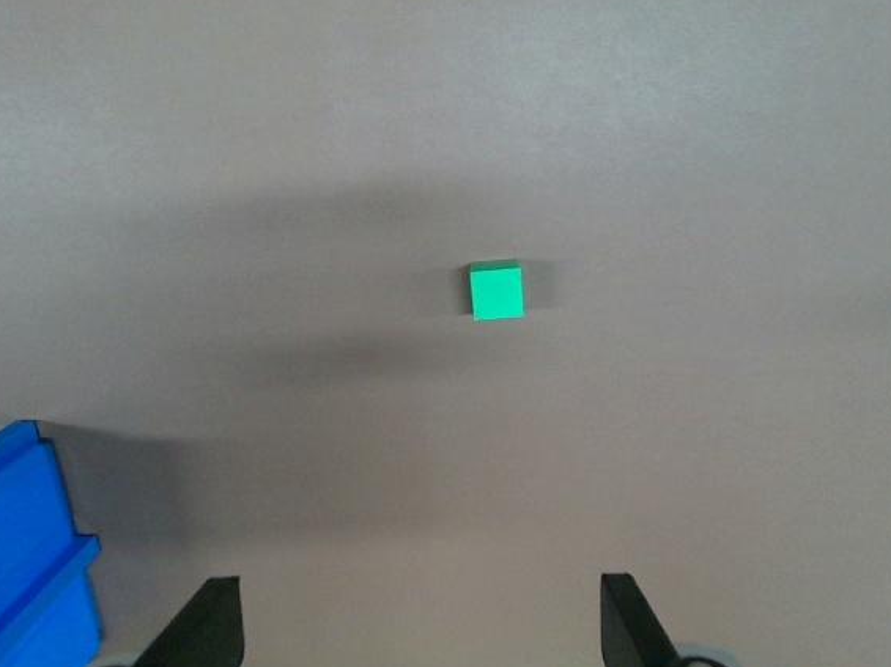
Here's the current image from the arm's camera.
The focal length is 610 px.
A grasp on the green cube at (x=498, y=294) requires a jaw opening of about 3.5 cm.
